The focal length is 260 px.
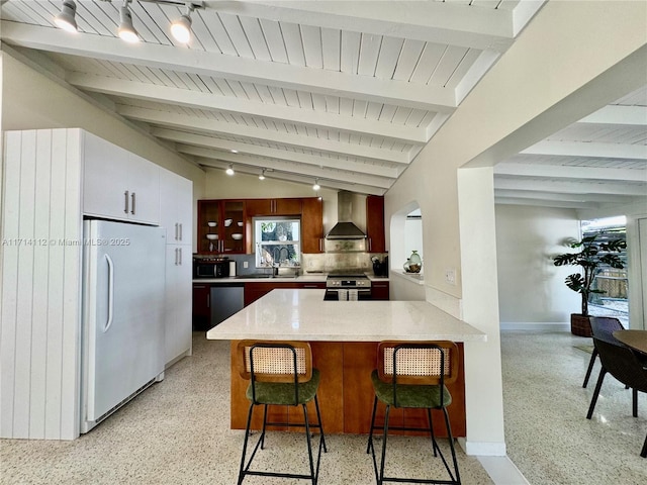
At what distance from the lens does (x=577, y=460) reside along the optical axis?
1.77 m

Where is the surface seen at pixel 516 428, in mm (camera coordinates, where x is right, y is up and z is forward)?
(1536, -1488, 2086)

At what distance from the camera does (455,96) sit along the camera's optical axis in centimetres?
179

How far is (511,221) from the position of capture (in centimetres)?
466

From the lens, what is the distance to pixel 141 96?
2586mm

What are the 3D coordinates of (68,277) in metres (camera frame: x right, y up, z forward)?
(-1.91, -0.26, 1.96)

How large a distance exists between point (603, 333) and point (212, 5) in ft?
13.0

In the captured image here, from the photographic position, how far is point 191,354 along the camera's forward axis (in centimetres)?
361

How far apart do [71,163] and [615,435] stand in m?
4.61

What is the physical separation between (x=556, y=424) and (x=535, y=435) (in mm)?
292

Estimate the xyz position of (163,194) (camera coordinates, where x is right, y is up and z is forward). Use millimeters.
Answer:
(-1844, 553, 3010)

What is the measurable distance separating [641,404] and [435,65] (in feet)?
11.4

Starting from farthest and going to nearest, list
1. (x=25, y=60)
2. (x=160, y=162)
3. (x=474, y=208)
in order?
(x=160, y=162) > (x=25, y=60) > (x=474, y=208)

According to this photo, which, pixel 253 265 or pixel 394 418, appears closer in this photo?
pixel 394 418

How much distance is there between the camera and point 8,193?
1960mm

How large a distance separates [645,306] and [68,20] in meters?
6.61

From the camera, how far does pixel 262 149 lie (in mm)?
3633

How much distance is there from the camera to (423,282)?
2.61m

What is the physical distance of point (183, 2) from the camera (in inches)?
53.6

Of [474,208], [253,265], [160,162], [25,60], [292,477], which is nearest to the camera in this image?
[292,477]

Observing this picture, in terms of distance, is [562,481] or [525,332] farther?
[525,332]

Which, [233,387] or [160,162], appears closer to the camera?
[233,387]

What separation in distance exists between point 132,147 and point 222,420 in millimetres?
3502
